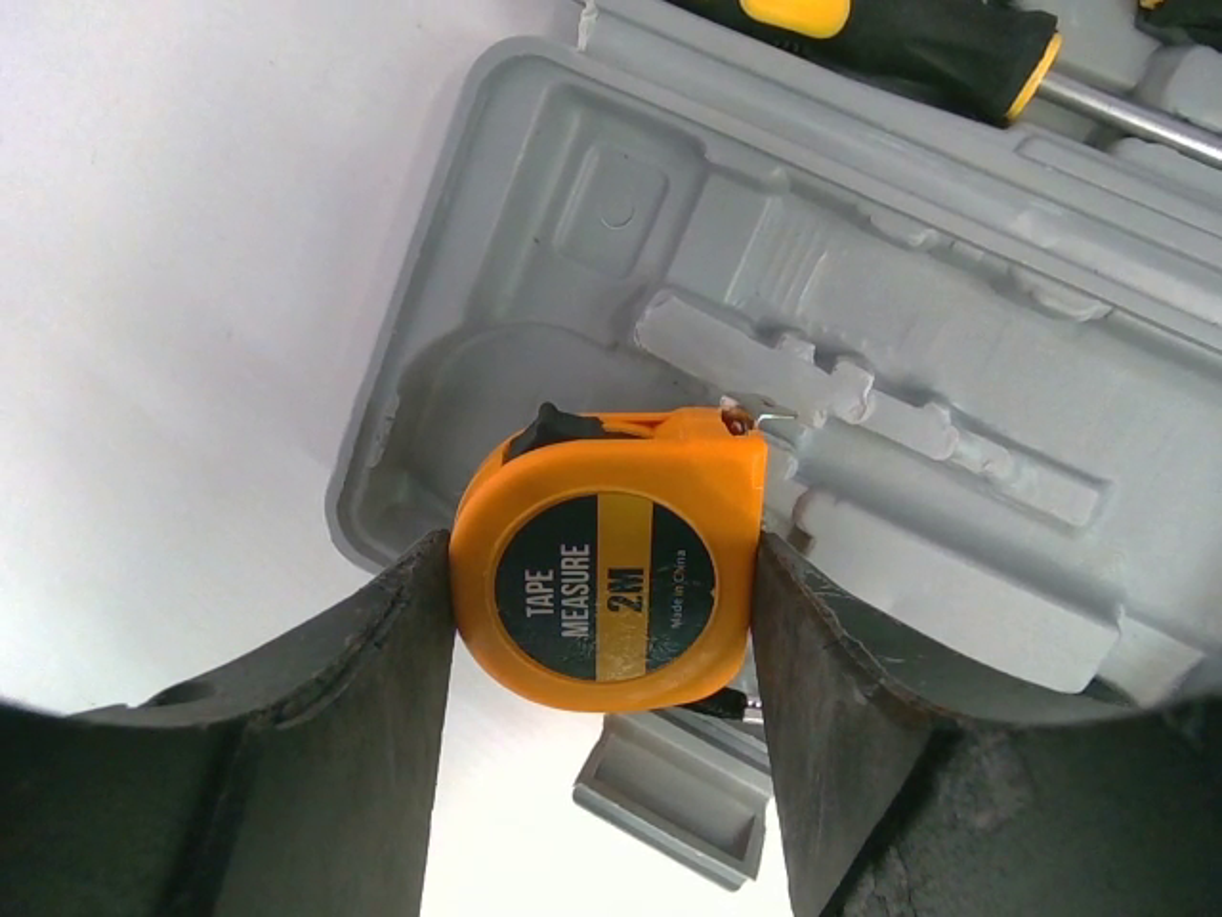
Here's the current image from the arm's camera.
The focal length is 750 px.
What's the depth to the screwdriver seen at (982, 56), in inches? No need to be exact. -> It's roughly 5in from the lens.
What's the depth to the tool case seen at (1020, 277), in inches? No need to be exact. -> It's roughly 5in from the lens.
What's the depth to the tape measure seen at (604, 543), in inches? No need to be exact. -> It's roughly 5in from the lens.
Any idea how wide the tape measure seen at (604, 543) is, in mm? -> Just about 54mm.
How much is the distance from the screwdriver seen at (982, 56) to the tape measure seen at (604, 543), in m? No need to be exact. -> It comes to 0.11m.
